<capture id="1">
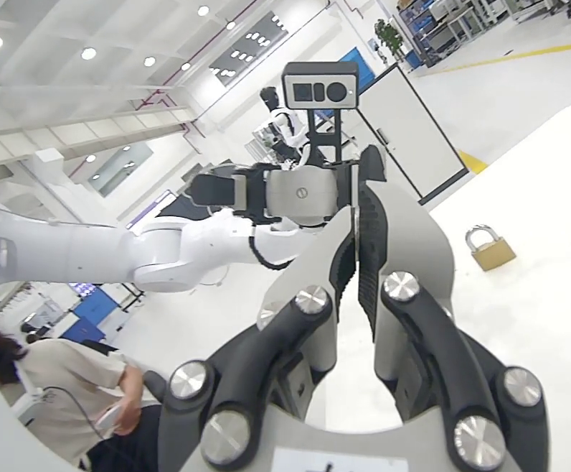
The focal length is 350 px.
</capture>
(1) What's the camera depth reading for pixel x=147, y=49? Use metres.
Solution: 5.49 m
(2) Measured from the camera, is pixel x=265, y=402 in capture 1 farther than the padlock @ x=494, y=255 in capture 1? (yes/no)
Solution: no
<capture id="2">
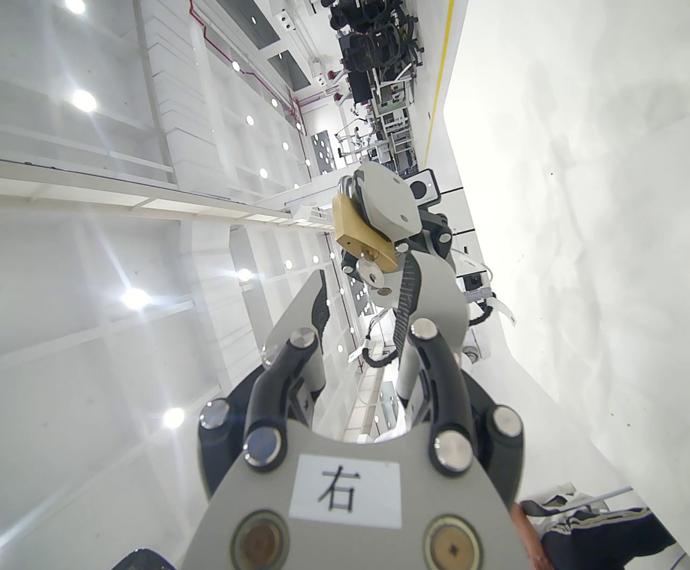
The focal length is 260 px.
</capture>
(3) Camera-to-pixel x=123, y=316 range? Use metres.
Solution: 2.94 m
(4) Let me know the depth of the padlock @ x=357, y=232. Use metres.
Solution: 0.15 m
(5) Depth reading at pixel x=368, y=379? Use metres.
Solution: 6.40 m
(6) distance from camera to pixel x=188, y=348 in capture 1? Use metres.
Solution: 3.51 m
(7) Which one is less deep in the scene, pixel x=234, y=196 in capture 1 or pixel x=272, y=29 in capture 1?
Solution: pixel x=234, y=196 in capture 1
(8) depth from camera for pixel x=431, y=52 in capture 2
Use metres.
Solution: 3.02 m
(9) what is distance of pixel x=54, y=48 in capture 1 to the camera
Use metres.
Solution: 4.32 m
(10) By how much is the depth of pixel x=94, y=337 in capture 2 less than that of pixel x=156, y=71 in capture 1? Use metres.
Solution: 3.45 m
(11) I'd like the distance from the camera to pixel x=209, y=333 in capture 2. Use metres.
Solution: 3.85 m
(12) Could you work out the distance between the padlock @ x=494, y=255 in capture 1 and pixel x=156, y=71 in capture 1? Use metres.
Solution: 6.88 m
